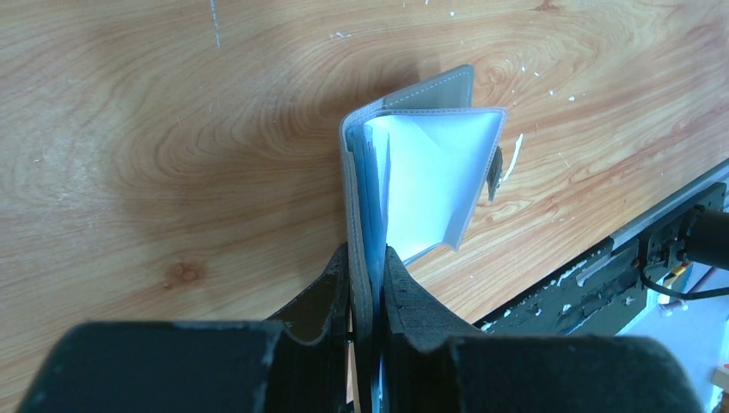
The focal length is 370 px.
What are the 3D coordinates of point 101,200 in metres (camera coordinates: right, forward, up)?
(-0.099, 0.135, 0.003)

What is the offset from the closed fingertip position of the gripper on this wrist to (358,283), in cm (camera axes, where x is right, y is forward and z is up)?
(-0.2, -4.7, -0.3)

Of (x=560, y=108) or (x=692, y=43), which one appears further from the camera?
(x=692, y=43)

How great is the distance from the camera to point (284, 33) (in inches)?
6.13

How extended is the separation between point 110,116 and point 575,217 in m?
0.322

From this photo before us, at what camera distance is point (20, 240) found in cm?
12.5

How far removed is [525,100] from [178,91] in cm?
20.6

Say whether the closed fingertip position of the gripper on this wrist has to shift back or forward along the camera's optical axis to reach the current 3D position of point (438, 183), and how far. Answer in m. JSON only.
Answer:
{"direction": "forward", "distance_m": 0.027}

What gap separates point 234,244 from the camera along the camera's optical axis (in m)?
0.165

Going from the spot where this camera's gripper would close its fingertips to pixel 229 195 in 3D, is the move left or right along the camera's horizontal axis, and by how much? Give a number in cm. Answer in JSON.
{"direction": "left", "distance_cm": 5.9}

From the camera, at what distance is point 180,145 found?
0.145m

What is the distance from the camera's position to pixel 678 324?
50.8 centimetres

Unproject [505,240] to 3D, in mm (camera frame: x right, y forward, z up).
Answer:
(96, 266, -22)

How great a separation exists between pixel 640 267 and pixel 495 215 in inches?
9.97

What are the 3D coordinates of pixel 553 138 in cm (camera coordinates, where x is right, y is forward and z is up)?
(13.2, 26.9, 5.3)

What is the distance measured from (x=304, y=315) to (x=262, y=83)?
11.1 cm

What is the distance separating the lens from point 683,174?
0.411 metres

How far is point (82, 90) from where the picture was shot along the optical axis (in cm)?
12.5

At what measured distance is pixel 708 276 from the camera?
0.510m

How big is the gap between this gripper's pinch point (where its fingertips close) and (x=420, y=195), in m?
0.045

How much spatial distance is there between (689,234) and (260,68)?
1.595 ft

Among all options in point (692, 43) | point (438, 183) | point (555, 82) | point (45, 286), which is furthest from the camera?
point (692, 43)

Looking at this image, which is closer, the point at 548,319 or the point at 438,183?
the point at 438,183

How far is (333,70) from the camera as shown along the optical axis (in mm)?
171

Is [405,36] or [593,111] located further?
[593,111]

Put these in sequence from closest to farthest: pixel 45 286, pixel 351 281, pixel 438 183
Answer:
pixel 351 281 < pixel 45 286 < pixel 438 183
